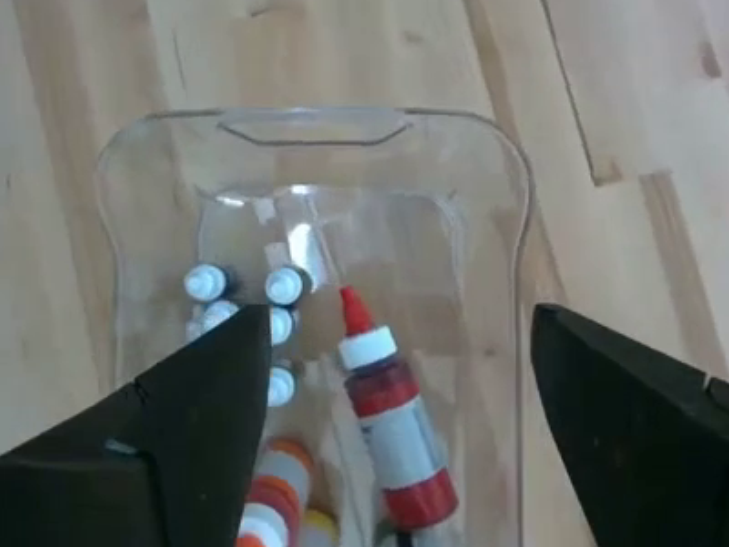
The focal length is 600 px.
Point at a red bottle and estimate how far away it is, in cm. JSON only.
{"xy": [383, 391], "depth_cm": 28.4}
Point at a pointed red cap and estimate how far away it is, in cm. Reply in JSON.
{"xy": [358, 321], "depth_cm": 29.8}
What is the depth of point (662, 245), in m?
0.324
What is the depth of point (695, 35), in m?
0.334
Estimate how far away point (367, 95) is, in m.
0.333
